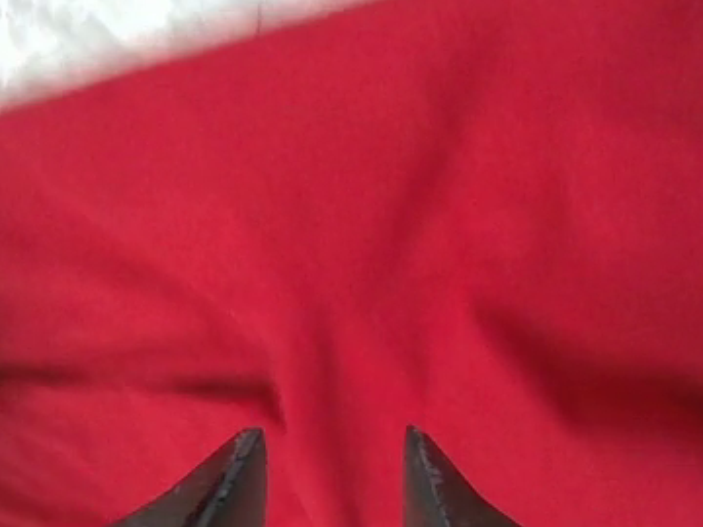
> is the gripper right of the red cloth at (606, 213)
Answer yes or no.
no
> Robot, how far forward along the gripper's pointing direction is the red cloth at (606, 213) from your fingertips? Tell me briefly.
9.1cm or so.
